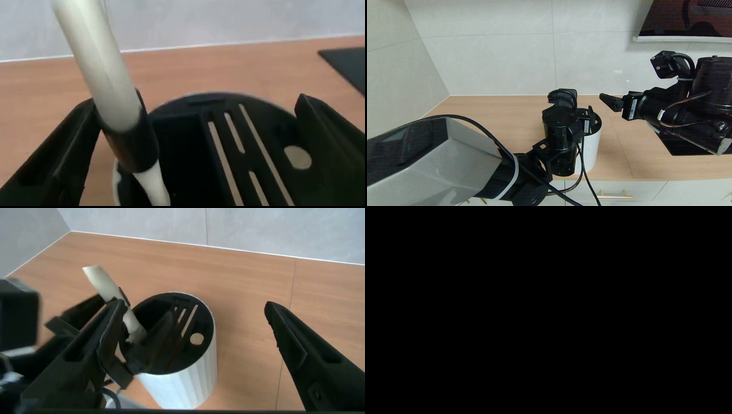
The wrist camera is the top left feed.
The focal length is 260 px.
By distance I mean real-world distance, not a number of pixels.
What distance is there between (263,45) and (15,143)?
62.5 cm

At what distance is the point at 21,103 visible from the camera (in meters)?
0.522

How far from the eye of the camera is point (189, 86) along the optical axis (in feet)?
1.924

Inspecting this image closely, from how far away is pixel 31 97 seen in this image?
0.537 meters

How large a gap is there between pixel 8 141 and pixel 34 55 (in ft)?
1.022

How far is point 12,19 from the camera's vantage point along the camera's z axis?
61.8cm

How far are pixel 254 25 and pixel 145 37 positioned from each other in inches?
12.28

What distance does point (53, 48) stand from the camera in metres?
0.673

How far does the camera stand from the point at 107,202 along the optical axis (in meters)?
0.345

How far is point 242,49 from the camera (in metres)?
0.719

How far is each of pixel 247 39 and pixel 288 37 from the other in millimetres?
132

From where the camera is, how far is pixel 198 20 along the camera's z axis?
0.721 meters

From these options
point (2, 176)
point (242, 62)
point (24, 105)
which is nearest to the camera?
point (2, 176)

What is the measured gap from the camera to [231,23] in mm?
747

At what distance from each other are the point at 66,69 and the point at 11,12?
183 mm

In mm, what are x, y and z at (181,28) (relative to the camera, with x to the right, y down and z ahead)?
(-3, -202, 726)

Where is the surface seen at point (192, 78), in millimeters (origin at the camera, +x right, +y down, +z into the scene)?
(24, -57, 614)

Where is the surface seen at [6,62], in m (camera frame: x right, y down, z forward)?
(-0.414, -0.094, 0.613)

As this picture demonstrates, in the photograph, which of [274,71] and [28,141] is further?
[274,71]

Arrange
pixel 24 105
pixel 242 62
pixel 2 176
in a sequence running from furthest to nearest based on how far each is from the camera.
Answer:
pixel 242 62 → pixel 24 105 → pixel 2 176

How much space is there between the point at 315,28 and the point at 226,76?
37.5 centimetres

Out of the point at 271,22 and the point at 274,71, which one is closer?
the point at 274,71

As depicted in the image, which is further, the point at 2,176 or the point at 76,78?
the point at 76,78
